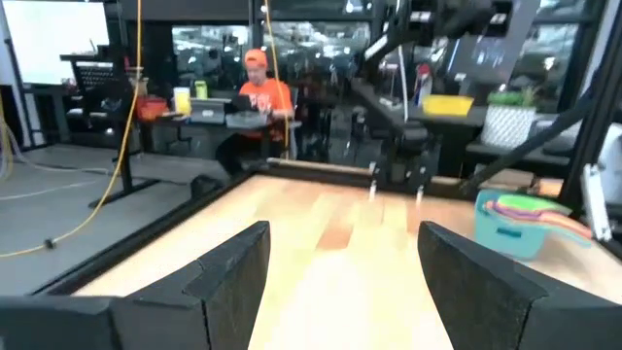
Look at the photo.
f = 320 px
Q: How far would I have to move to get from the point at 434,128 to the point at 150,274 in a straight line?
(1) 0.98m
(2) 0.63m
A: (1) 0.98m
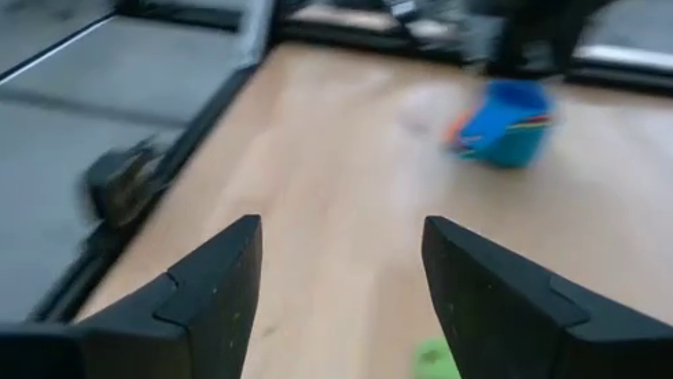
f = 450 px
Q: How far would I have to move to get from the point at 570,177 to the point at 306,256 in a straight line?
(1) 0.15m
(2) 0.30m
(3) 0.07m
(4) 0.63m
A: (2) 0.30m
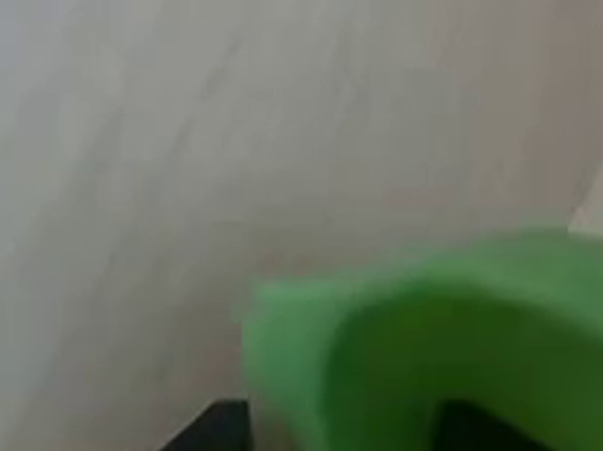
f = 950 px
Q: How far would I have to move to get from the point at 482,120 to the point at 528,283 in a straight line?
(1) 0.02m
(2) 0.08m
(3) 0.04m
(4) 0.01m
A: (1) 0.02m
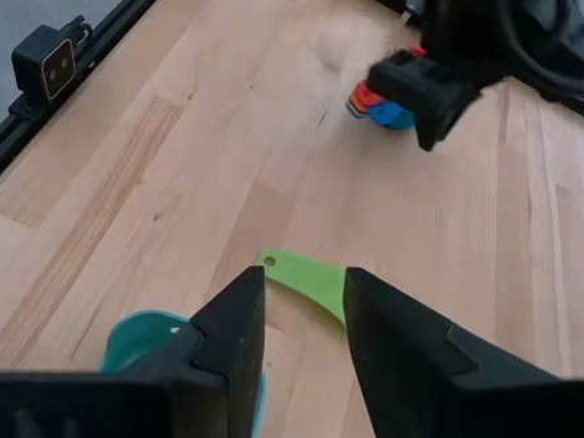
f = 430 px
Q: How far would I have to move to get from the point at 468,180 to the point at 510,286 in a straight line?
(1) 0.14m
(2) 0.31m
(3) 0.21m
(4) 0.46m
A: (1) 0.14m
